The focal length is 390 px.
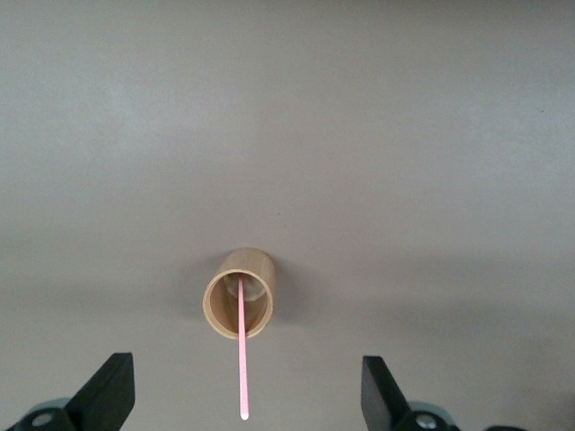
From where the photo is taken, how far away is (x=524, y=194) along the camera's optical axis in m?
0.538

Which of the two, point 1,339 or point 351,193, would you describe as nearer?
point 351,193

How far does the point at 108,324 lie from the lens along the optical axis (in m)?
0.571

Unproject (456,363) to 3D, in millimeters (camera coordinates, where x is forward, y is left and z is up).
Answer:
(569, -248, -217)

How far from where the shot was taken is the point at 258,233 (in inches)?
21.67

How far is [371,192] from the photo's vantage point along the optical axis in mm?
541

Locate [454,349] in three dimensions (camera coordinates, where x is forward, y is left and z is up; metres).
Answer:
(0.567, -0.244, -0.195)

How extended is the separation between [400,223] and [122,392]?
0.465 m

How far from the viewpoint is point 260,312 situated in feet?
1.571

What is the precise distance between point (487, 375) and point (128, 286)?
0.544m

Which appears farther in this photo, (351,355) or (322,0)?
(351,355)

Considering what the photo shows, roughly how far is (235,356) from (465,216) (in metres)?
0.386

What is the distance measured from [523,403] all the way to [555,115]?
415 millimetres

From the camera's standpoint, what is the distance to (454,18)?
51.0 cm

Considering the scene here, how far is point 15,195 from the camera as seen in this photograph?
1.800 ft

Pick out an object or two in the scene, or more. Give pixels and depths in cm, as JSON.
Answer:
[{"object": "tan cup", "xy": [255, 264], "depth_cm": 47.0}]

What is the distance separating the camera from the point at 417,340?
1.857 feet
